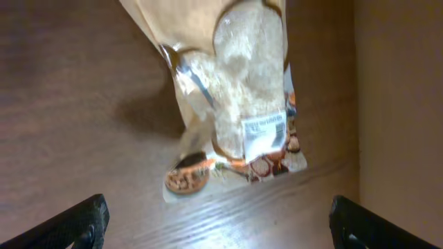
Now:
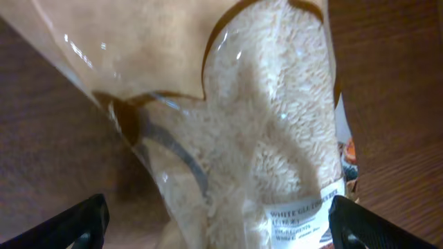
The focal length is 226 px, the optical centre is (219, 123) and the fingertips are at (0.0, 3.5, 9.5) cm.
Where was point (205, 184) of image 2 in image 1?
[212, 104]
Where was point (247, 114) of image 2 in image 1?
[236, 67]
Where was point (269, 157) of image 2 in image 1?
[246, 93]
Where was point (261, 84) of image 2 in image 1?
[243, 50]
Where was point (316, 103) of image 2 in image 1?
[273, 65]
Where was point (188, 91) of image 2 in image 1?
[206, 50]
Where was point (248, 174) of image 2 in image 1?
[234, 101]
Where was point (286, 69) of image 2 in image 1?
[258, 43]
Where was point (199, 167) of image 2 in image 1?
[209, 94]
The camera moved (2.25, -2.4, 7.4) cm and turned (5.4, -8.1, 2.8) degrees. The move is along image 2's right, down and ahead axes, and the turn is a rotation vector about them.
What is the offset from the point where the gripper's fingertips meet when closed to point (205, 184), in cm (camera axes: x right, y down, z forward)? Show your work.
Same point in image 1: (212, 104)
Lens distortion: small
Corrected for the turn = (212, 104) rotated by (-5.4, 8.1, -2.8) degrees = (244, 125)
Shift in y = 125 - 184 = -59 px
Pixels from centre = 125 - 123 = 2 px
Depth = (focal length * move down - pixels from centre * move ahead) / shift = (226 * (-2.4) - 2 * 7.4) / (-59) = (-542.4 - 14.8) / (-59) = -557.2 / (-59) = 9.4 cm
Right of the camera = (x - centre x) * depth / focal length = (205 - 219) * 9.4 / 226 = -0.6 cm
Down from the camera = (y - centre y) * depth / focal length = (184 - 123) * 9.4 / 226 = 2.5 cm
Offset = (right, down, depth) - fingertips = (-0.6, 2.5, 9.4) - (0.0, 3.5, 9.5) = (-0.6, -1.0, -0.1) cm
Between the fingers? yes
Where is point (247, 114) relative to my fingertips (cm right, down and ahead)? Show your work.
Same point in image 1: (236, 67)
Lens distortion: small
Corrected for the turn = (236, 67) rotated by (-5.4, 8.1, -2.8) degrees = (266, 87)
Shift in y = 87 - 114 = -27 px
Pixels from centre = 87 - 123 = -36 px
Depth = (focal length * move down - pixels from centre * move ahead) / shift = (226 * (-2.4) - (-36) * 7.4) / (-27) = (-542.4 - (-266.4)) / (-27) = -276 / (-27) = 10.2 cm
Right of the camera = (x - centre x) * depth / focal length = (247 - 219) * 10.2 / 226 = 1.3 cm
Down from the camera = (y - centre y) * depth / focal length = (114 - 123) * 10.2 / 226 = -0.4 cm
Offset = (right, down, depth) - fingertips = (1.3, -0.4, 10.2) - (0.0, 3.5, 9.5) = (1.3, -3.9, 0.7) cm
Between the fingers? no
